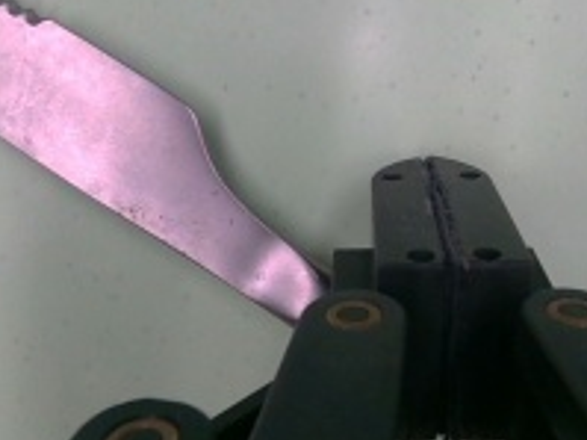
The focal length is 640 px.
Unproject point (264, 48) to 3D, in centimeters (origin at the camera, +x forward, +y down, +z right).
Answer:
(10.9, -2.8, -0.4)

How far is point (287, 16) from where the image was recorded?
10.8 cm

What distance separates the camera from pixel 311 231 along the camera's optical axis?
11.3 centimetres

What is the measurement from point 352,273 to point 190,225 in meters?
0.04

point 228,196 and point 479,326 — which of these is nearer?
point 479,326

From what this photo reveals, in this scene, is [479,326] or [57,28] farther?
[57,28]

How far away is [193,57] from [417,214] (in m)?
0.05

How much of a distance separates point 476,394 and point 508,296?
0.042 feet

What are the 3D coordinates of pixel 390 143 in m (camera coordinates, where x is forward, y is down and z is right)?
(0.109, -0.013, 0.017)

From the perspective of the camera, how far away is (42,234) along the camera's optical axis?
0.12 meters

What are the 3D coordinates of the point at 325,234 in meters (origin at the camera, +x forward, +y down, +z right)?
(0.112, 0.003, 0.006)

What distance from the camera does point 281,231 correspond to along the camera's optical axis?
113 mm

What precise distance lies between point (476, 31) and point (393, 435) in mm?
75

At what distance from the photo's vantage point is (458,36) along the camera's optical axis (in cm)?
10.5

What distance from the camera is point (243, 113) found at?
111 millimetres

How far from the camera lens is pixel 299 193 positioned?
0.11 m

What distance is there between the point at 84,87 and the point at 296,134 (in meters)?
0.04

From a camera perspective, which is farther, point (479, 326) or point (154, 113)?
point (154, 113)

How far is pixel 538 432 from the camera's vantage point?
0.07 m

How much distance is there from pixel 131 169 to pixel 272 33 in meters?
0.03

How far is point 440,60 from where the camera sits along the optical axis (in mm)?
106
